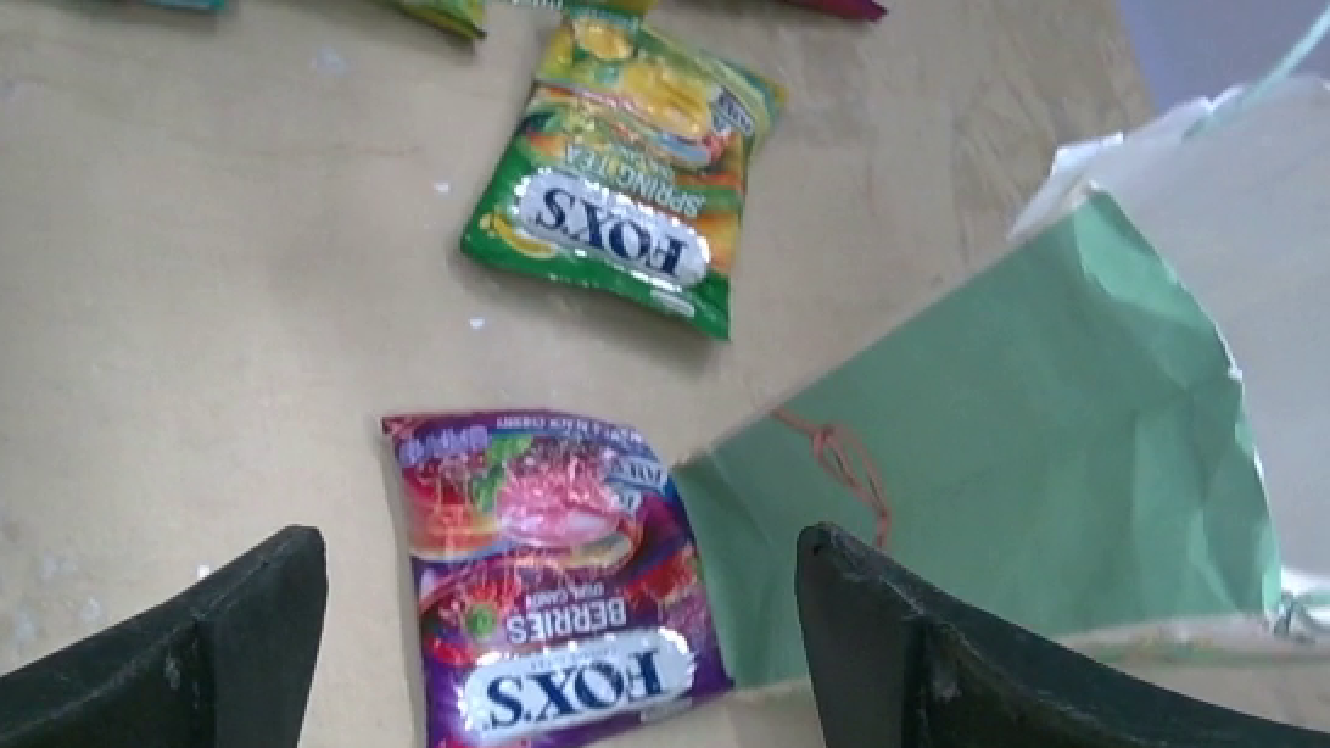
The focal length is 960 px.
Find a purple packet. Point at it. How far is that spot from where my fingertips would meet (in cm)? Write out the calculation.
Where the fingertips would meet: pixel (559, 543), depth ≈ 15.0 cm
Purple packet: pixel (546, 588), depth ≈ 39.5 cm
Forward = object depth - fingertip depth = 39.5 - 15.0 = 24.5 cm
Right of the fingertips ≈ -0.7 cm
Down from the fingertips ≈ 4.5 cm
Total distance = √(forward² + right² + down²) = √(24.5² + (-0.7)² + 4.5²) = 24.9 cm
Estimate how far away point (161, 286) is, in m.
0.42
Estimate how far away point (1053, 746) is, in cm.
7.2
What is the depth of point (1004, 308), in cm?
24.3
